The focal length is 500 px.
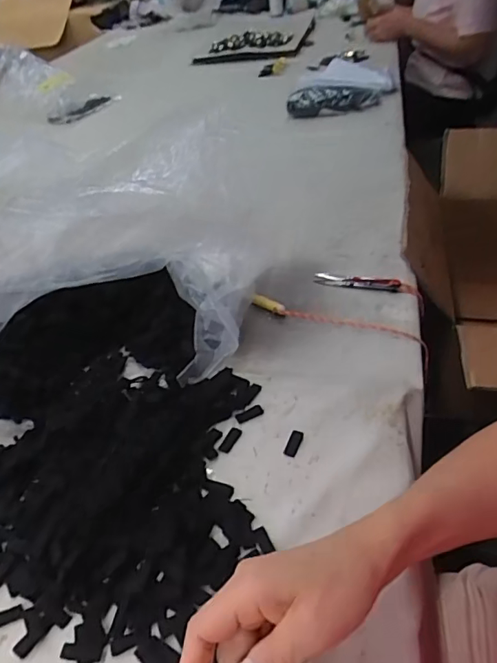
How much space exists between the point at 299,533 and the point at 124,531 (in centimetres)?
13.1

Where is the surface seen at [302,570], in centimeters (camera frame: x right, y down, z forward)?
(2.8, 12.5, 26.3)

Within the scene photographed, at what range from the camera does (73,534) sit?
0.37 metres

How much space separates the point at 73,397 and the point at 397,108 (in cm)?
94.2

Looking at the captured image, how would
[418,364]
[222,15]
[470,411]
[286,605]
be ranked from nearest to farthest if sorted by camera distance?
[286,605] < [418,364] < [470,411] < [222,15]

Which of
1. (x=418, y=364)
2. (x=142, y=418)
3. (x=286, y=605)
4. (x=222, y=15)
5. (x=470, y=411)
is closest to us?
(x=286, y=605)

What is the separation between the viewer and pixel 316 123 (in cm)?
111.3

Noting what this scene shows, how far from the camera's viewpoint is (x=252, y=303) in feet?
2.01

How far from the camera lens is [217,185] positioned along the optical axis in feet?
2.01

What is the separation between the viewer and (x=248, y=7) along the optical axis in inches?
96.85

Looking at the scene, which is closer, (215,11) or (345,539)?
(345,539)

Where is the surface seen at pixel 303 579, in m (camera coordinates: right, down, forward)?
(0.028, 0.127, 0.258)

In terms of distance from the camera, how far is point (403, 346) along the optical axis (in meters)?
0.53

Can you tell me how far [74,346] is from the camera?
552 millimetres

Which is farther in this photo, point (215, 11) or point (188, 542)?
point (215, 11)

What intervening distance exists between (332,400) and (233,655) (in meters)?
0.25

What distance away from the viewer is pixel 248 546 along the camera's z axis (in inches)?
14.60

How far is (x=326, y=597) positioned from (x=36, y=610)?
21.4 centimetres

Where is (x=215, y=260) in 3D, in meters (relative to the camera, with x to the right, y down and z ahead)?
(-0.039, -0.082, 0.582)

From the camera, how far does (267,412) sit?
474 millimetres

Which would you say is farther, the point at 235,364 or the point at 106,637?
the point at 235,364

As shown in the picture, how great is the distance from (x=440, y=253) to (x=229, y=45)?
1452 millimetres

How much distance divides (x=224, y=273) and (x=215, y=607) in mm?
388
